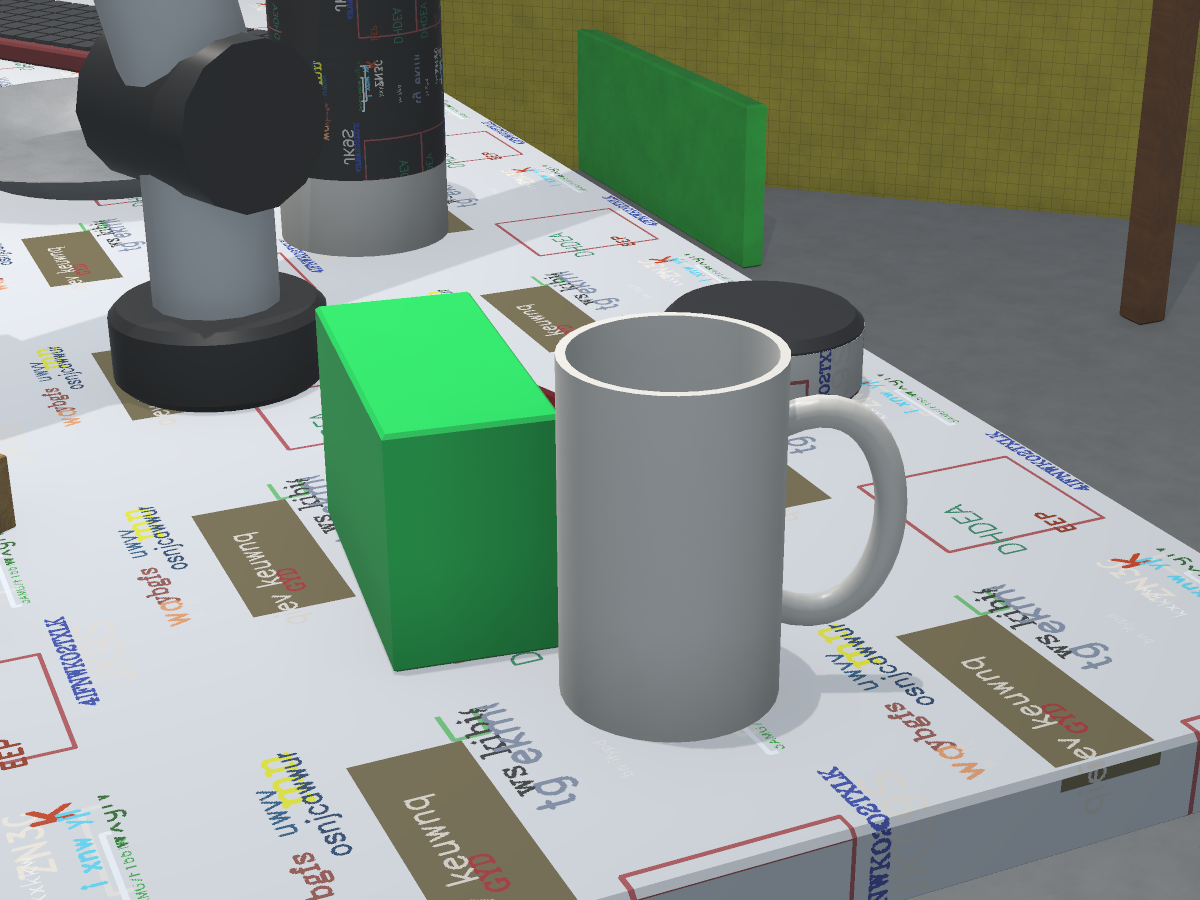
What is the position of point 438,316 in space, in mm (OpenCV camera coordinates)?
(-56, -46, 684)

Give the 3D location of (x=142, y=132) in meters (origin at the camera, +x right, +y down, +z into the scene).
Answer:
(-0.181, -0.126, 0.780)

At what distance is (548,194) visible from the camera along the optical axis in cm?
111.1

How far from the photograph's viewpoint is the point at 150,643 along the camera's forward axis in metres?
0.639

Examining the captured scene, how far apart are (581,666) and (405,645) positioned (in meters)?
0.063

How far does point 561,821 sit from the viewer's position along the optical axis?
1.791ft

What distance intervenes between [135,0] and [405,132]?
0.816 feet

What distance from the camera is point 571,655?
1.941 ft

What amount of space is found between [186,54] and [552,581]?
11.22 inches

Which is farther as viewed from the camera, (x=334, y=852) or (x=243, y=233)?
(x=243, y=233)

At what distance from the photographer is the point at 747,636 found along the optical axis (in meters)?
0.578

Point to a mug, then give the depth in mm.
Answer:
(690, 521), 554 mm

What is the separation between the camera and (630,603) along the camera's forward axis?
0.567m

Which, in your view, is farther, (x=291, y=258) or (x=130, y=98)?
(x=291, y=258)

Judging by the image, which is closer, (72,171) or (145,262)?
(145,262)

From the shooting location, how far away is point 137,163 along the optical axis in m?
0.797

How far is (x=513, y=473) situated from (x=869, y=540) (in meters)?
0.110

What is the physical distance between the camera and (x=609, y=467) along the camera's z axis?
553 mm
